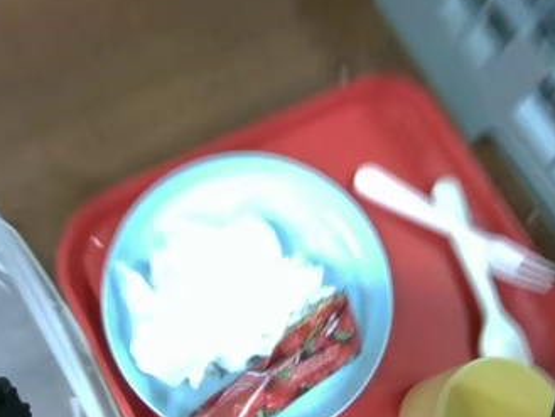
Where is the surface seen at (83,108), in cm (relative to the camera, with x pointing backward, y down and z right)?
(-39.3, -7.1, -13.8)

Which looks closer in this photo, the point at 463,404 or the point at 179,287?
the point at 463,404

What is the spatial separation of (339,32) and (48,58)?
226mm

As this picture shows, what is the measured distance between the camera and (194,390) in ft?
1.099

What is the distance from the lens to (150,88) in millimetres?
406

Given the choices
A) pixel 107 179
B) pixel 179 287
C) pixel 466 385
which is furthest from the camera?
pixel 107 179

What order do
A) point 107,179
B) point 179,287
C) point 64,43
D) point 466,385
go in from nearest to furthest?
1. point 466,385
2. point 179,287
3. point 107,179
4. point 64,43

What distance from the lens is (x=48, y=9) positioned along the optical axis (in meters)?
0.414

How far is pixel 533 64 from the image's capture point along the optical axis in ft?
1.162

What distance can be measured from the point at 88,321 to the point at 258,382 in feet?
0.362

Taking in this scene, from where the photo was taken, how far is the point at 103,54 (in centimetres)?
40.9

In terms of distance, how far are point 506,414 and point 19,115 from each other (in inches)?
14.42

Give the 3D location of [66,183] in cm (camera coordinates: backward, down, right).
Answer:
(-37.4, -1.7, -14.3)

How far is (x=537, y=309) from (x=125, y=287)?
0.948 ft

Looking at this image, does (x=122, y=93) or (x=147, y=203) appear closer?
(x=147, y=203)

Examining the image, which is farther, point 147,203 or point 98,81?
point 98,81

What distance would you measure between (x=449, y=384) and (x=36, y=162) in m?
0.297

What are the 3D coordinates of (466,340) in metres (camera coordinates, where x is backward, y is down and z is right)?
(-0.379, 0.092, 0.133)

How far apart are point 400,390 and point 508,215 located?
15.3 cm

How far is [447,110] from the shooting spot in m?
0.445

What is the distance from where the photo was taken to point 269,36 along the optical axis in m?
0.437

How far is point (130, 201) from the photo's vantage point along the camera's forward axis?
1.217 feet

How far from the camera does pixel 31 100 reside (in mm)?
389
